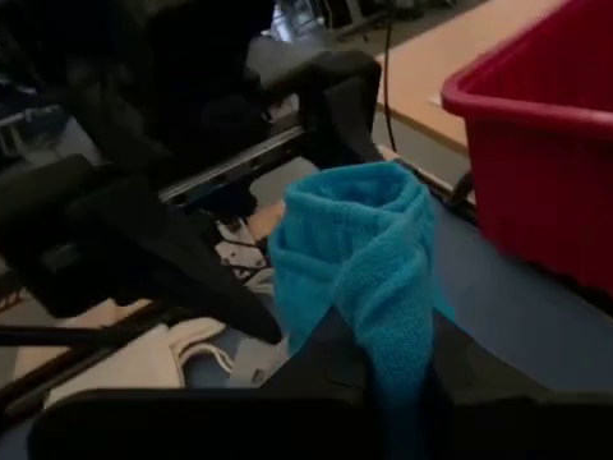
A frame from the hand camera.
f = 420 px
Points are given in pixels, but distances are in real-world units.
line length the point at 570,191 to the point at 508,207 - 83 mm
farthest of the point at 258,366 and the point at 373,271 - the point at 258,366
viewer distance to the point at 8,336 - 550 mm
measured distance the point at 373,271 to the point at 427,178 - 641 mm
